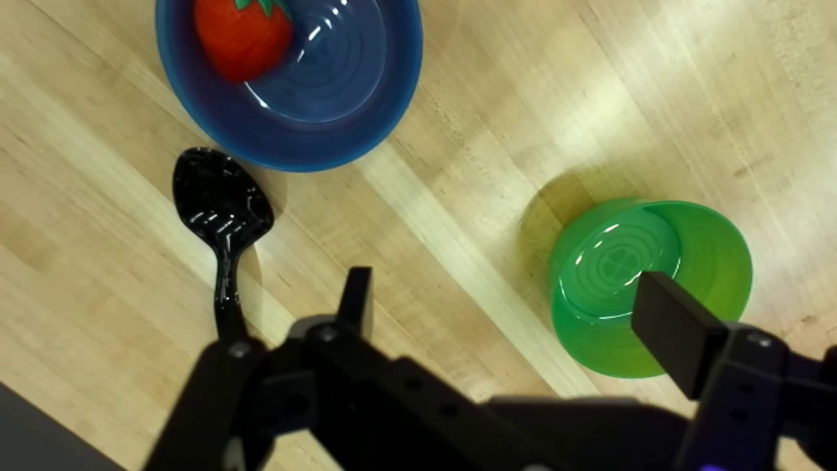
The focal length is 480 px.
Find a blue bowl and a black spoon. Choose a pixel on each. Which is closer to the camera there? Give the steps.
Blue bowl: pixel (326, 140), depth ≈ 25.7 cm
Black spoon: pixel (225, 274), depth ≈ 30.3 cm
Compare the depths: 25.7 < 30.3
Closer to the camera: blue bowl
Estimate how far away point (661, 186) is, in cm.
31.0
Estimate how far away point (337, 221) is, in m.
0.32
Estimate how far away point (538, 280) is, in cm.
33.4
